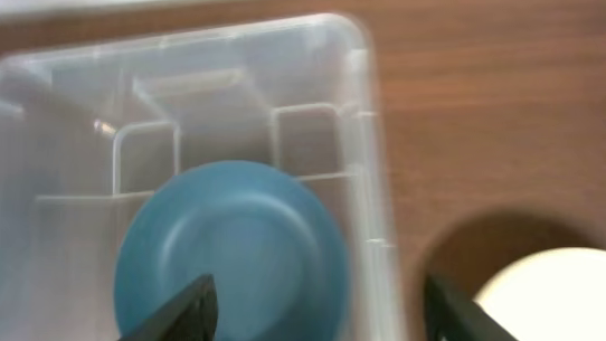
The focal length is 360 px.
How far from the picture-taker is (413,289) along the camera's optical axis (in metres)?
0.334

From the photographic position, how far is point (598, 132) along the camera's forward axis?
337 mm

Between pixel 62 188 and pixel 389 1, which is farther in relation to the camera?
pixel 389 1

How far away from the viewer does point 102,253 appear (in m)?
0.370

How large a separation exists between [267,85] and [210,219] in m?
0.139

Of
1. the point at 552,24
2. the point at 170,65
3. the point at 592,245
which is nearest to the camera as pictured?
the point at 170,65

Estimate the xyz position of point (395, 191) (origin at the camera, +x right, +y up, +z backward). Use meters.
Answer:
(0.089, -0.020, -0.349)

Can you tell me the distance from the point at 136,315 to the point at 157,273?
39mm

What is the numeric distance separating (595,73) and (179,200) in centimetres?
42.3

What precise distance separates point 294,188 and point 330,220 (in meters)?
0.043

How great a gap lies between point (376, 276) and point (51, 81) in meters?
0.287

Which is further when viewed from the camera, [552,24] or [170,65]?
[552,24]

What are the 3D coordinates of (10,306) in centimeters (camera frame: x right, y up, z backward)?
(-21.6, -10.1, -27.4)

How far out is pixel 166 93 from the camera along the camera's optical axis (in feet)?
1.071

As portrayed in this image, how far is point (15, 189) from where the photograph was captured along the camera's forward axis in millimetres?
286

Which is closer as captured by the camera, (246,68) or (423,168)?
(246,68)

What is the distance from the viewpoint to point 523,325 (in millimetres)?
316

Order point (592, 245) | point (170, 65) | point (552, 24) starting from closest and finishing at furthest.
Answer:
point (170, 65)
point (592, 245)
point (552, 24)

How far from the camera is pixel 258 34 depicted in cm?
25.1

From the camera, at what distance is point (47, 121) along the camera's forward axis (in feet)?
1.041

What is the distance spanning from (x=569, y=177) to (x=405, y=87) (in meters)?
0.176

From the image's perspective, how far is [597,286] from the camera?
12.08 inches

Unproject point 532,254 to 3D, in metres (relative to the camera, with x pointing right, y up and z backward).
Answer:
(0.211, -0.077, -0.327)
